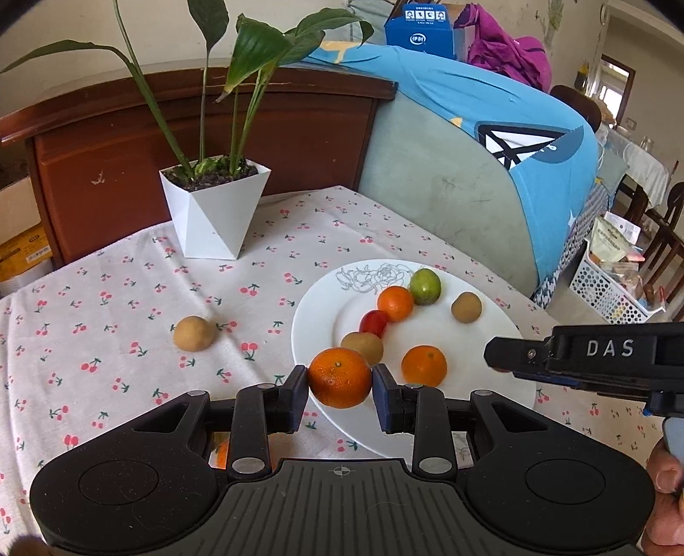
The white plate seen at <470, 349> is at a depth of 26.1cm.
The vector from the brown fruit seen at <195, 334> to the white plate seen at <470, 349> has a length of 22.2cm.
Measured from the camera, the point at <535, 119> is 28.5cm away.
